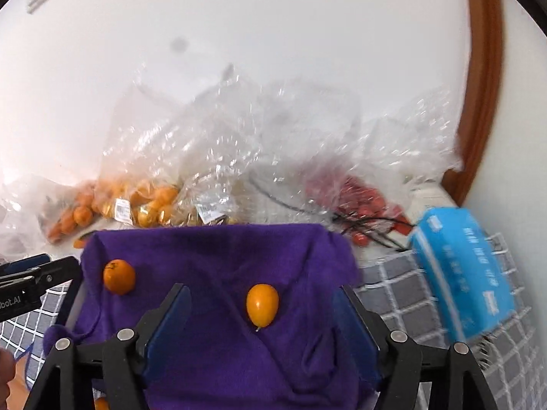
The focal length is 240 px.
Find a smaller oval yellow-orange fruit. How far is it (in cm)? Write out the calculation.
Location: (262, 298)
Endpoints: (246, 305), (278, 305)
Apparent size = 278 - 246 = 32 px
Physical size ≈ 3.1 cm
Distance = focal length * physical size / apparent size = 240 * 3.1 / 32 = 23.2 cm
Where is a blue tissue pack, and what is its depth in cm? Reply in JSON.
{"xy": [459, 293], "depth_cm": 16.9}
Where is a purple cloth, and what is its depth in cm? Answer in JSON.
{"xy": [292, 373], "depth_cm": 18.1}
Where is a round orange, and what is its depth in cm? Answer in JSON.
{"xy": [118, 274], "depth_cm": 23.6}
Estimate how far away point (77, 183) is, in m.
0.404
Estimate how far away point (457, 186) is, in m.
0.384
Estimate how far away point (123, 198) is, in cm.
33.2
